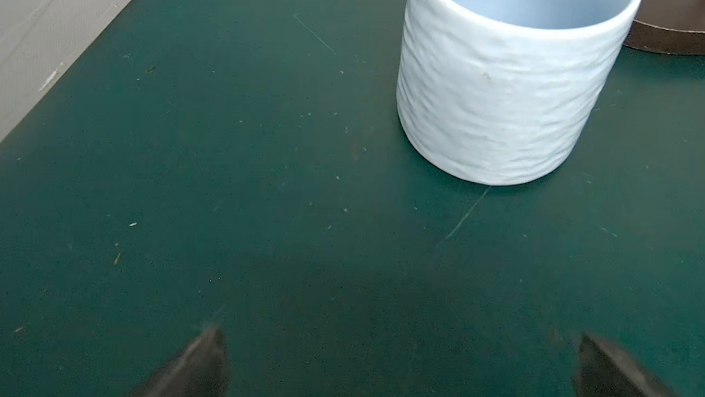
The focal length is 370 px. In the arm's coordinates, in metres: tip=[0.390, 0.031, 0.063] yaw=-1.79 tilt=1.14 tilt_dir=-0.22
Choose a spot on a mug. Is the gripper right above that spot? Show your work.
Mug: pixel (503, 103)
Going straight down, the gripper lands at: (402, 390)
Offset right in the image ≈ 0.038 m
Offset up in the image ≈ 0.082 m
Image right, in the arm's axes = (cos(yaw), sin(yaw)) = (cos(-1.79), sin(-1.79)) = (-0.217, -0.976)
Image up, in the arm's axes = (-sin(yaw), cos(yaw)) = (0.976, -0.217)
Move = offset right * image right + offset up * image up = 0.038 * (-0.217, -0.976) + 0.082 * (0.976, -0.217) = (0.072, -0.055) m
New position = tip + move = (0.390, 0.031) + (0.072, -0.055) = (0.462, -0.024) m
Distance to move = sqrt(0.072^2 + (-0.055)^2) = 0.091 m
Lined up (within 0.02 m)? 0.091 >= 0.02, so no
